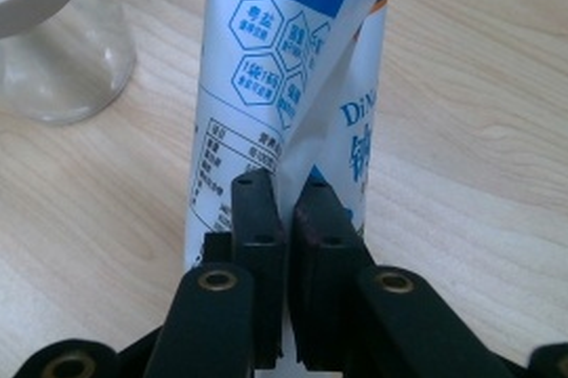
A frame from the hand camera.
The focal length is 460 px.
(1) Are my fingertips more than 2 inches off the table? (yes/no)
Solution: Yes.
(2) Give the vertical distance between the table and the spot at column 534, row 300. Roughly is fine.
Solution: Around 0 inches.
